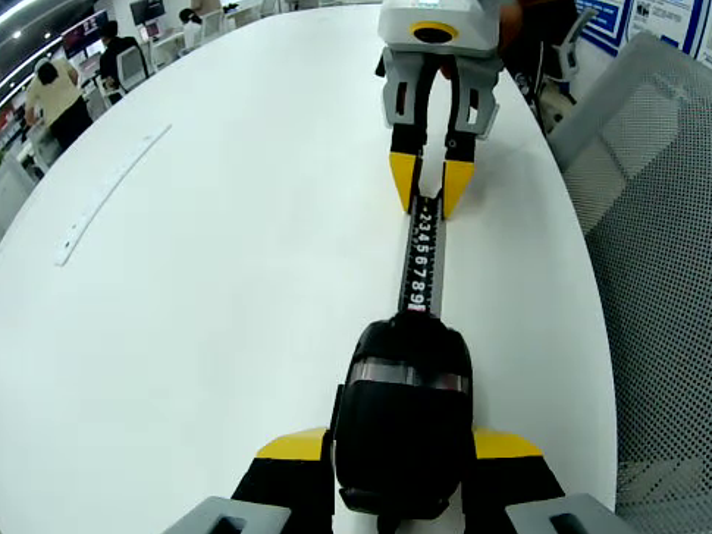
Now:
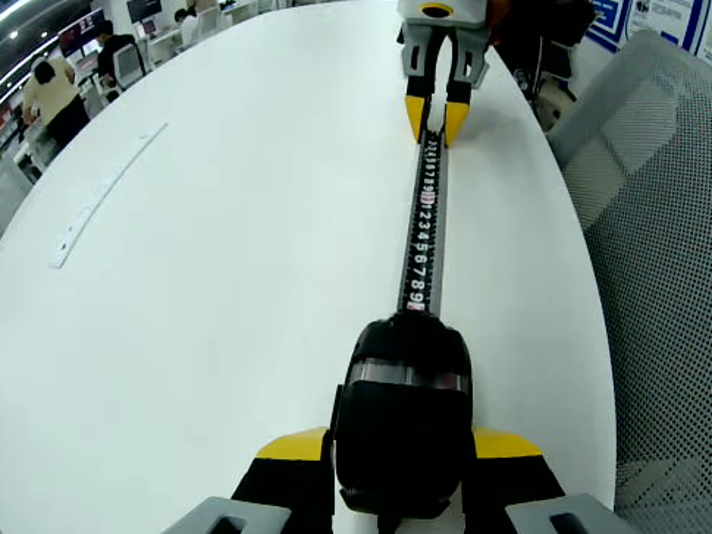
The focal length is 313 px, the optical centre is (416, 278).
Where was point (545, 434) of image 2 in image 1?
[545, 435]
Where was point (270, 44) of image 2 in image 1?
[272, 48]
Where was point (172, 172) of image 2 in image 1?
[174, 174]
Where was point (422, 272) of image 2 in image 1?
[422, 273]
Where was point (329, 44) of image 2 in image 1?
[331, 49]
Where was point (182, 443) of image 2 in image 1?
[183, 443]
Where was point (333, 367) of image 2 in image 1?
[332, 368]
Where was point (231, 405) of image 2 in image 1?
[232, 405]
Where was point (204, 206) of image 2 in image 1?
[207, 208]
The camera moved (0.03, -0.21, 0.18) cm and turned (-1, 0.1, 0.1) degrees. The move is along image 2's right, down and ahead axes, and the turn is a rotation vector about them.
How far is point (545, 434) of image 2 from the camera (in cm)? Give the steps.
In image 1: (545, 435)
Lens distortion: too large to triangulate
Depth by eye ≈ 16.0 cm
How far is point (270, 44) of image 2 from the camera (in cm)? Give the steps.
In image 1: (272, 48)
Lens distortion: too large to triangulate
Depth by eye ≈ 58.4 cm
